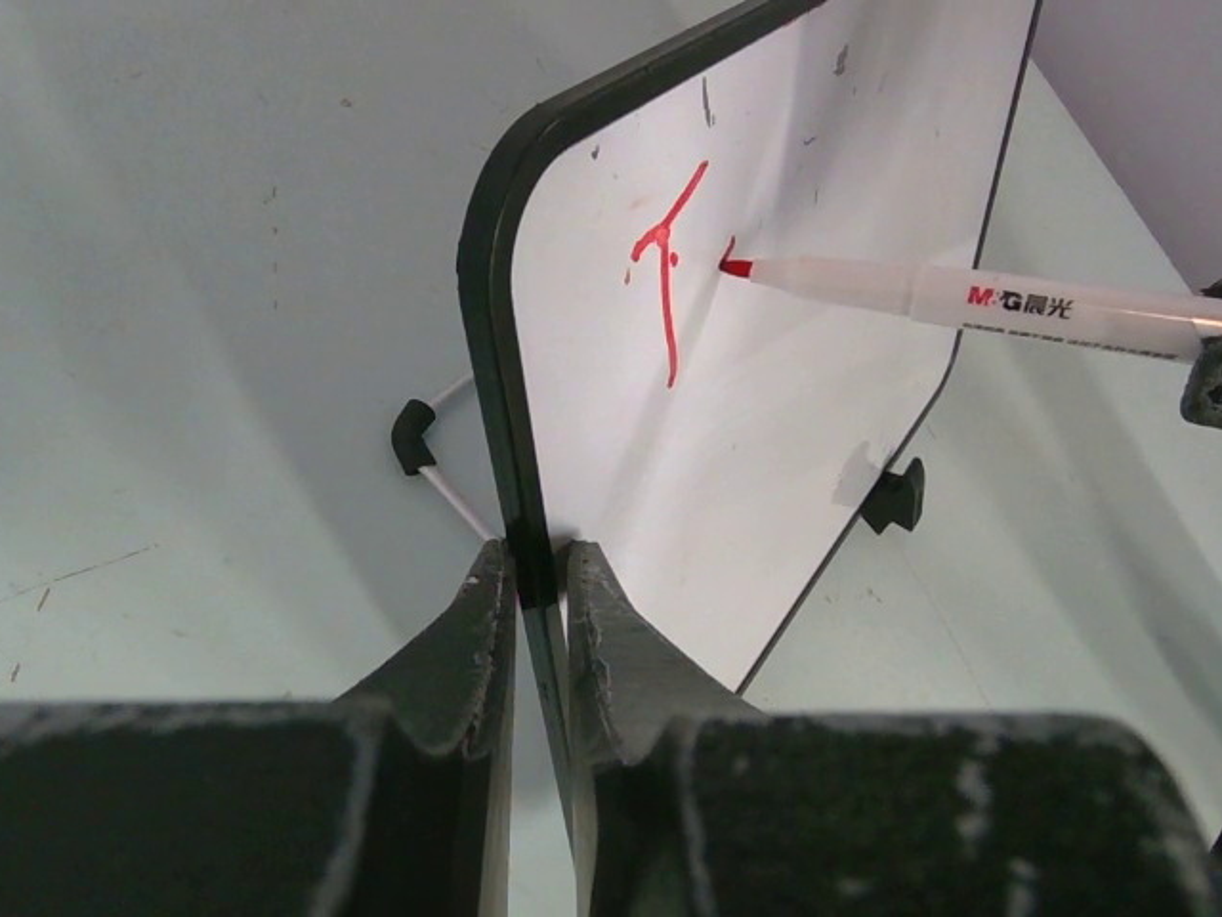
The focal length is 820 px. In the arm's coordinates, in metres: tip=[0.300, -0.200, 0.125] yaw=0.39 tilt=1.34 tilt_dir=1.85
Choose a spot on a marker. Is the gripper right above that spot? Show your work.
Marker: at (1156, 325)
Spot straight below the gripper: (386, 683)
Offset right in the image ≈ 0.069 m
Offset up in the image ≈ 0.025 m
Image right, in the arm's axes = (cos(yaw), sin(yaw)) = (cos(0.39), sin(0.39)) = (0.925, 0.380)
Image up, in the arm's axes = (-sin(yaw), cos(yaw)) = (-0.380, 0.925)
Move = offset right × image right + offset up × image up = 0.069 × (0.925, 0.380) + 0.025 × (-0.380, 0.925) = (0.054, 0.049) m
Target = tip + move = (0.300, -0.200) + (0.054, 0.049) = (0.354, -0.151) m
Distance to move = √(0.054² + 0.049²) = 0.073 m
Lined up (within 0.02 m)? 0.073 ≥ 0.02, so no
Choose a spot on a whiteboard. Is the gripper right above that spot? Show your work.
Whiteboard: at (802, 132)
Spot straight below the gripper: (386, 683)
Offset right in the image ≈ 0.039 m
Offset up in the image ≈ 0.087 m
Image right, in the arm's axes = (cos(yaw), sin(yaw)) = (cos(0.39), sin(0.39)) = (0.925, 0.380)
Image up, in the arm's axes = (-sin(yaw), cos(yaw)) = (-0.380, 0.925)
Move = offset right × image right + offset up × image up = 0.039 × (0.925, 0.380) + 0.087 × (-0.380, 0.925) = (0.003, 0.095) m
Target = tip + move = (0.300, -0.200) + (0.003, 0.095) = (0.303, -0.105) m
Distance to move = √(0.003² + 0.095²) = 0.095 m
Lined up (within 0.02 m)? 0.095 ≥ 0.02, so no
